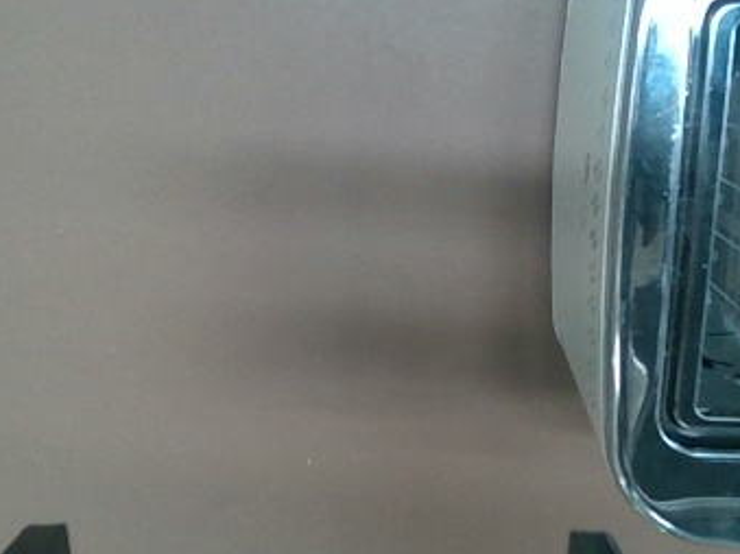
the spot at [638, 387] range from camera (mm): 300
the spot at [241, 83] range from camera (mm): 463
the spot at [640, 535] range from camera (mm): 518
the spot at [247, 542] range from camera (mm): 541
